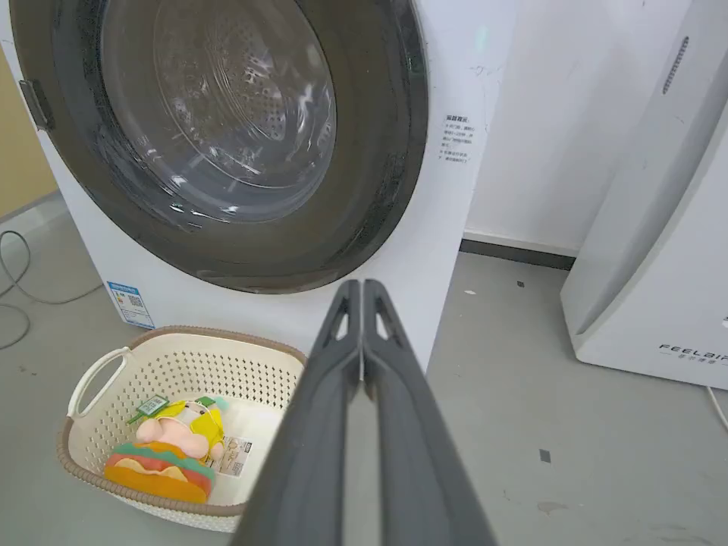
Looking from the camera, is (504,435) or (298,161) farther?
(504,435)

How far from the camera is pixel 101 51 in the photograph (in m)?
0.417

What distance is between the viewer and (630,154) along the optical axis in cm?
63.6

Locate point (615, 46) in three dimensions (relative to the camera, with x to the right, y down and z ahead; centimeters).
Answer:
(46.8, -42.2, 68.0)

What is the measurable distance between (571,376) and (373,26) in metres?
0.708

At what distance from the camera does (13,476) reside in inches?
20.56

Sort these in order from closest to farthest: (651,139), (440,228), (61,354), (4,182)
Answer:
(440,228) < (651,139) < (61,354) < (4,182)

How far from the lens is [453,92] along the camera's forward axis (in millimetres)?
351

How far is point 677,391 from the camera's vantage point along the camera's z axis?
0.708m

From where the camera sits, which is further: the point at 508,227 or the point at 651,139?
the point at 508,227

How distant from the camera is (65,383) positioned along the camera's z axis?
0.654m

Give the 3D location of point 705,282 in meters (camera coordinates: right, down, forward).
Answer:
(0.521, 0.015, 0.563)

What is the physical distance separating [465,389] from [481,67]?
1.797 feet

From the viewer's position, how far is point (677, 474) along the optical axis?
58.4 cm

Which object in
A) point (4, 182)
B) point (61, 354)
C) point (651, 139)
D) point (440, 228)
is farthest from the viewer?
point (4, 182)

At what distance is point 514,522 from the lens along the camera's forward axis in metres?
0.525

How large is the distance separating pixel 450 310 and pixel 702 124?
1.745ft

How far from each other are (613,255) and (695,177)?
187mm

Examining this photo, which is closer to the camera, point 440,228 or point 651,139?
point 440,228

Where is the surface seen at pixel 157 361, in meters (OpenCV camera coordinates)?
(-0.327, 0.139, 0.576)

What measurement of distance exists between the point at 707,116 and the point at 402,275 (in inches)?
17.47

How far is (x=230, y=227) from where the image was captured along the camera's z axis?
1.598ft

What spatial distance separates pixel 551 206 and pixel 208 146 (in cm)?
77.1
